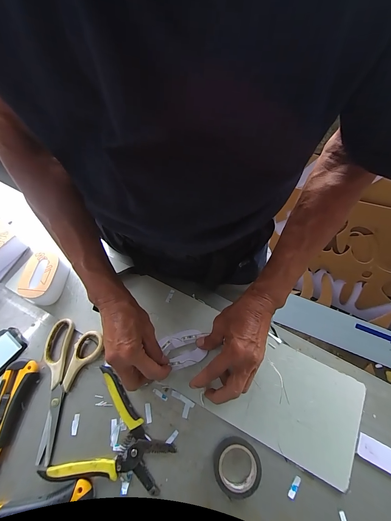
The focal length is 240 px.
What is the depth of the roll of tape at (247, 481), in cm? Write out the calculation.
Edges: (237, 436), (237, 499)
True size ≈ 8.2 cm
Apparent size = 499 − 436 = 63 px
Distance = focal length × true size / apparent size = 240 × 8.2 / 63 = 31.2 cm
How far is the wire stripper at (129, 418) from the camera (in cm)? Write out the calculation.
Edges: (38, 451), (176, 450)
True size ≈ 18.9 cm
Apparent size = √((176 − 38)² + (451 − 450)²) = 138 px
Distance = focal length × true size / apparent size = 240 × 18.9 / 138 = 32.9 cm
